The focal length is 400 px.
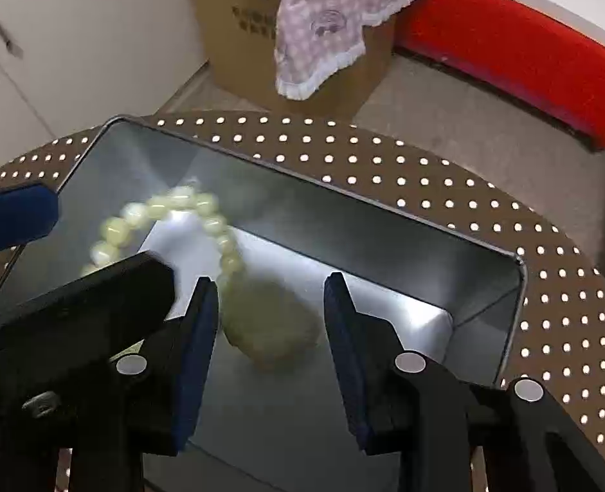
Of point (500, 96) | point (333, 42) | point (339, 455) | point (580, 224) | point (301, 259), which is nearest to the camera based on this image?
point (339, 455)

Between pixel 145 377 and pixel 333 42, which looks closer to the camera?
pixel 145 377

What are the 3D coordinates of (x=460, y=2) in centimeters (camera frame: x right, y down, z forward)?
(43.6, -62.2, 84.8)

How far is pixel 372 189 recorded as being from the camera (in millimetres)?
186

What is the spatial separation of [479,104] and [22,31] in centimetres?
121.7

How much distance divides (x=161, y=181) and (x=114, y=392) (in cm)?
10.3

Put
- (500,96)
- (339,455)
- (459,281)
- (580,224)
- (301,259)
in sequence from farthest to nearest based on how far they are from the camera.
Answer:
(500,96) → (580,224) → (301,259) → (339,455) → (459,281)

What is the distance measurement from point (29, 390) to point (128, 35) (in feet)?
3.180

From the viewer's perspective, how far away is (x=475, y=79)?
3.687ft

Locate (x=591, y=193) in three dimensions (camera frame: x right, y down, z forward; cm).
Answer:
(87.1, -12.1, 95.6)

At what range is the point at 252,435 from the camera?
0.145 metres

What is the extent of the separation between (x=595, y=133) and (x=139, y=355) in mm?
1311

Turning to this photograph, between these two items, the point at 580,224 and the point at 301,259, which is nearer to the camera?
the point at 301,259

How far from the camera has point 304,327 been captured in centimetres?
15.4

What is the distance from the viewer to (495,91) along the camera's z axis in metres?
1.104

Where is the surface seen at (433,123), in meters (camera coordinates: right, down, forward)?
(0.383, -0.344, 1.069)

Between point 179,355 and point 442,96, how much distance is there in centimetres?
121.7

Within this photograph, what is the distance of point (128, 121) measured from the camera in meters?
0.123

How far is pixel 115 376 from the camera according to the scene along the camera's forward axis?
2.65 inches

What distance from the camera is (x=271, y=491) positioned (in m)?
0.132

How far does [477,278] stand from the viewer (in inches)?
4.35

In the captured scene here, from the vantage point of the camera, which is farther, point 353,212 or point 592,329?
point 592,329

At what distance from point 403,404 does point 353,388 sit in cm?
1.2
